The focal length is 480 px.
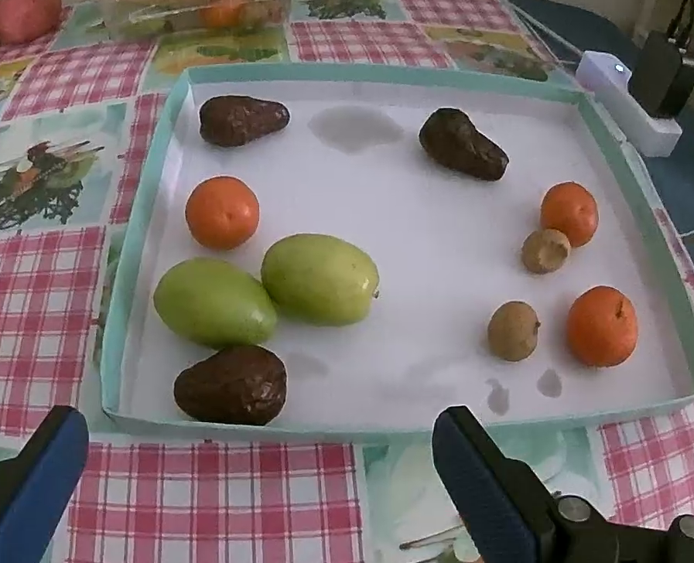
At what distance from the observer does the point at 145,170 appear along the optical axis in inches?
8.91

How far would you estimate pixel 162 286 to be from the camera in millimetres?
191

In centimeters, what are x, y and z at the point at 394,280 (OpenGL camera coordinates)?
(2.4, 0.1, -23.6)

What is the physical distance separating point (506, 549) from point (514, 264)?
195 millimetres

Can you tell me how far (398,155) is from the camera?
286mm

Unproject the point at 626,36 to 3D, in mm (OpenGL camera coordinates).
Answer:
(393, 318, -497)

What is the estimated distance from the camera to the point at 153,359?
200 mm

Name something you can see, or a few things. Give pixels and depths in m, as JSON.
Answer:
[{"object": "power strip", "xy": [627, 104], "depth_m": 0.337}]

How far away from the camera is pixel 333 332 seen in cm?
21.7

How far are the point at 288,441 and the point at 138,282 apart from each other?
0.10m

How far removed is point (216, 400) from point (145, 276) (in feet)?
0.26

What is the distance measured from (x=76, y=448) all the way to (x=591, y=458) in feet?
0.70

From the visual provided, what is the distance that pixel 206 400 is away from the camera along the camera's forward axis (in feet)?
0.56

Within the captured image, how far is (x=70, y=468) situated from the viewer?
0.09 m

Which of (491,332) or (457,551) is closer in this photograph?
(457,551)

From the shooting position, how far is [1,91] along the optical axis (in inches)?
12.37

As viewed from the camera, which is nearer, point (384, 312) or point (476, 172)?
point (384, 312)

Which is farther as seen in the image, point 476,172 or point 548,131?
point 548,131
